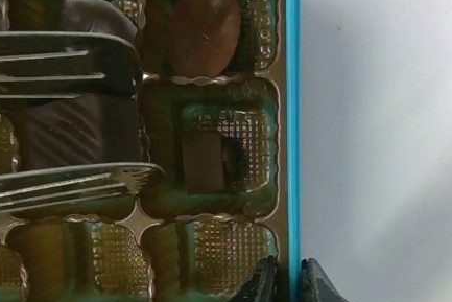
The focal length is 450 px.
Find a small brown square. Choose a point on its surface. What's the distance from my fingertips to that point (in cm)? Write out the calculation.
Where the fingertips would meet: at (287, 266), depth ≈ 15.0 cm
Small brown square: at (200, 143), depth ≈ 16.6 cm
Forward = object depth − fingertip depth = 16.6 − 15.0 = 1.6 cm
Right of the fingertips ≈ -3.2 cm
Down from the fingertips ≈ -4.3 cm
Straight-line distance = √(forward² + right² + down²) = √(1.6² + (-3.2)² + (-4.3)²) = 5.6 cm
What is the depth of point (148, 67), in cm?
16.1
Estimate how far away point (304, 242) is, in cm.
19.6
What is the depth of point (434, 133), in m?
0.192
